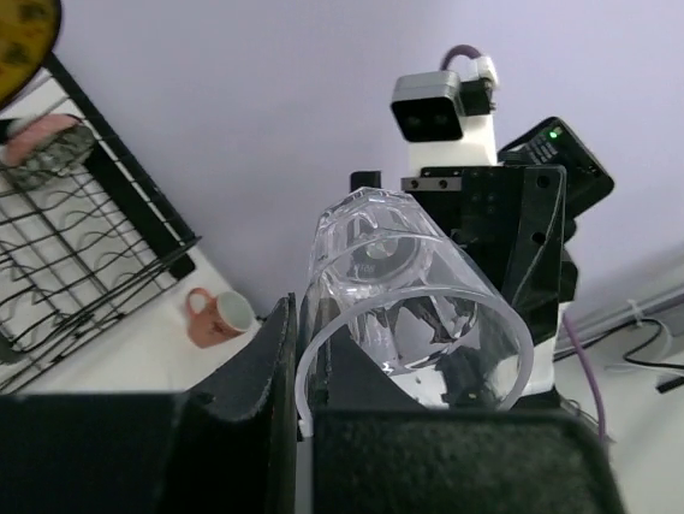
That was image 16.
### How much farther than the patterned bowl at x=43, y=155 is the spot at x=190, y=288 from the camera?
19.0 cm

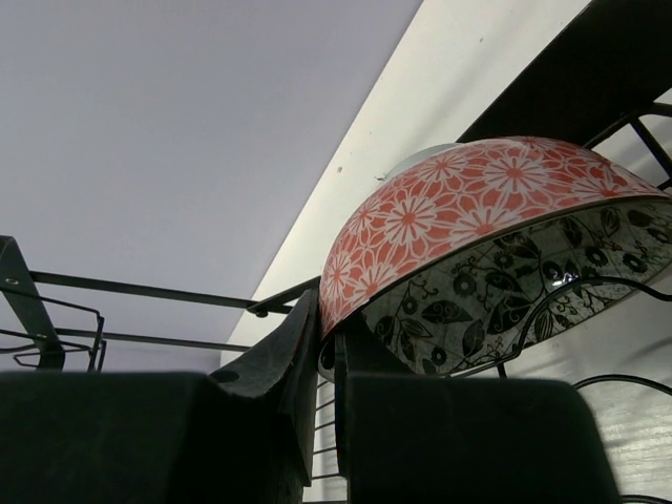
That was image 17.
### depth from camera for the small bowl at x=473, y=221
9.1 cm

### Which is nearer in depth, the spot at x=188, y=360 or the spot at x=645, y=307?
the spot at x=645, y=307

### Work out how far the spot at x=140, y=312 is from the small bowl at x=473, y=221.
84.1 cm

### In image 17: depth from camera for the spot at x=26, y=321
27.0 cm

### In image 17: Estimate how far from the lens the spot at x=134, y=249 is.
63.1 cm

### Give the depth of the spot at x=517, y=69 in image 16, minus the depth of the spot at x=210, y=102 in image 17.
23.0 cm

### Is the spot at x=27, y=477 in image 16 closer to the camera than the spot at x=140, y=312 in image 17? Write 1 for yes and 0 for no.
1

